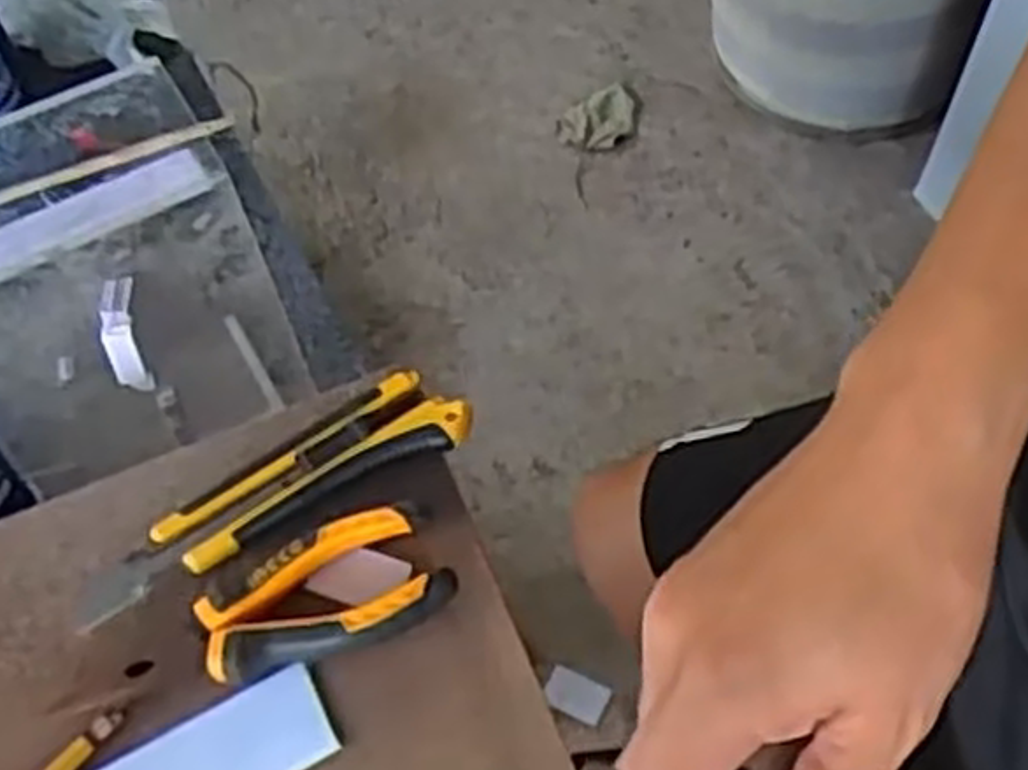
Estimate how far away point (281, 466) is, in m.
0.534
